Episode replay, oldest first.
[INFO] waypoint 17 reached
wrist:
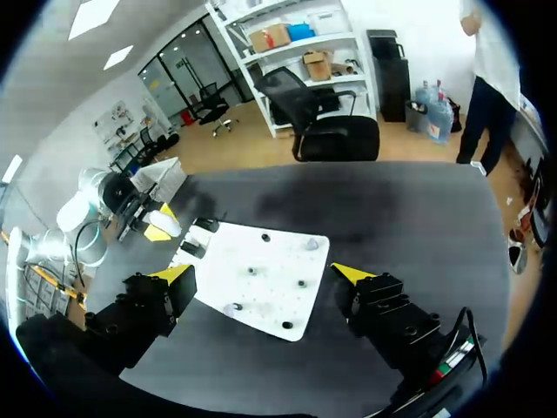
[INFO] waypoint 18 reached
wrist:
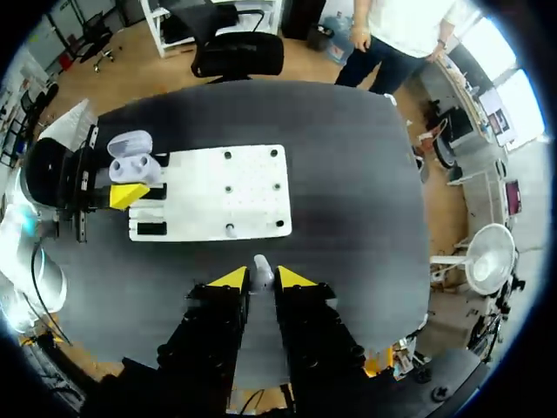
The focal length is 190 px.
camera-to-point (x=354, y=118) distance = 36.3 cm
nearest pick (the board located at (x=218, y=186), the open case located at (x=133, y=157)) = the open case
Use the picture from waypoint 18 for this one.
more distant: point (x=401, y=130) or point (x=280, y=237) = point (x=401, y=130)
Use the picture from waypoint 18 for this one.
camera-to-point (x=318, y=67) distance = 132.9 cm
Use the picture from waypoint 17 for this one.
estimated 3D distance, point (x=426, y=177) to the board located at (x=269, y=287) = 34.7 cm
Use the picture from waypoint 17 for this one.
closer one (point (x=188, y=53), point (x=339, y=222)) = point (x=339, y=222)
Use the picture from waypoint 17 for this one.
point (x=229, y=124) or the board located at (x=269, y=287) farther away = point (x=229, y=124)
